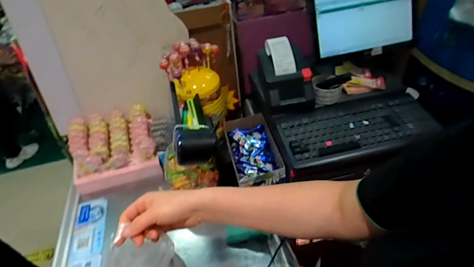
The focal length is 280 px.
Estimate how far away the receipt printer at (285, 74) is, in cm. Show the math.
Endpoints: (283, 36), (283, 112)
Physical span ≈ 20.9 cm
Span in the image = 112 - 36 = 76 px
Distance from the camera = focal length × physical span / span in the image = 280 × 20.9 / 76 = 77.0 cm
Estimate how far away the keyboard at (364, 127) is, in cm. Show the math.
Endpoints: (278, 147), (430, 115)
Physical span ≈ 39.8 cm
Span in the image = √((430 - 278)² + (147 - 115)²) = 155 px
Distance from the camera = focal length × physical span / span in the image = 280 × 39.8 / 155 = 71.9 cm
